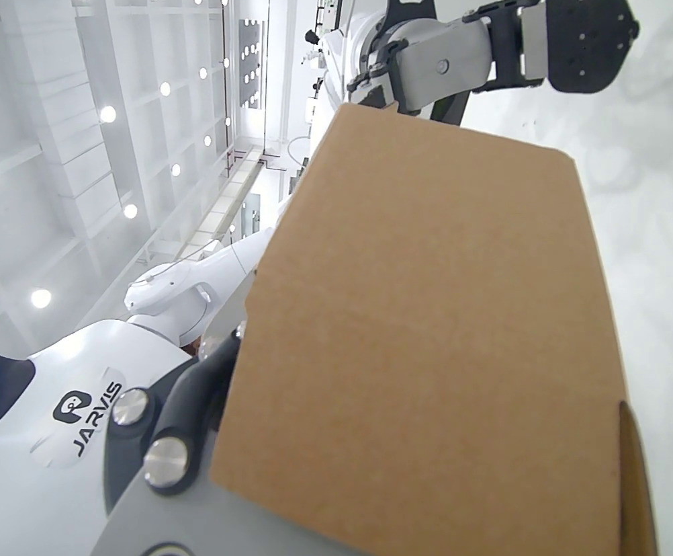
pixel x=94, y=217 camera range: 419 centimeters.
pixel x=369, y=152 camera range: 8 centimeters.
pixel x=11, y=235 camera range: 332 centimeters.
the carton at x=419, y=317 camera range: 6 centimeters.
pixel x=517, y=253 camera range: 7 centimeters.
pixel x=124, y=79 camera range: 403 centimeters.
